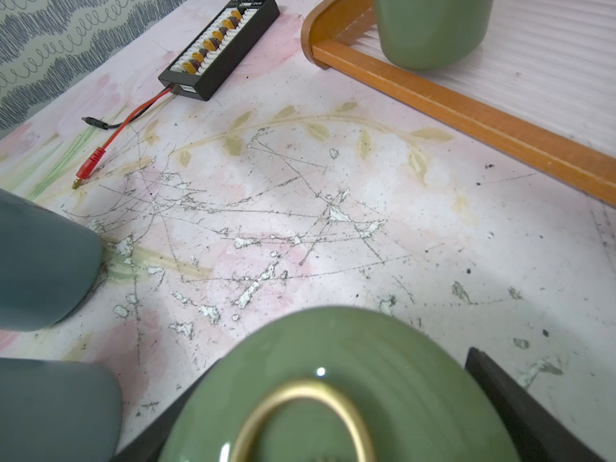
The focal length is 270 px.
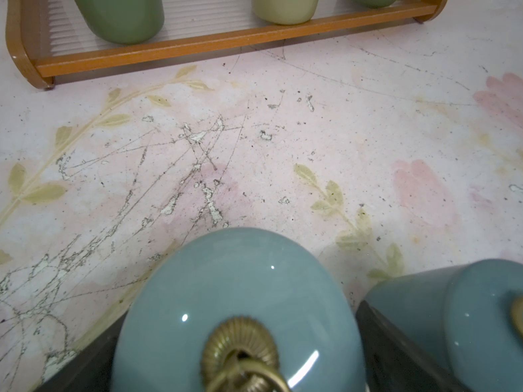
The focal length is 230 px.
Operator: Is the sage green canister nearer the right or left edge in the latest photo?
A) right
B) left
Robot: B) left
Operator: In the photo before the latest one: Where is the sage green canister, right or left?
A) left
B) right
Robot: A) left
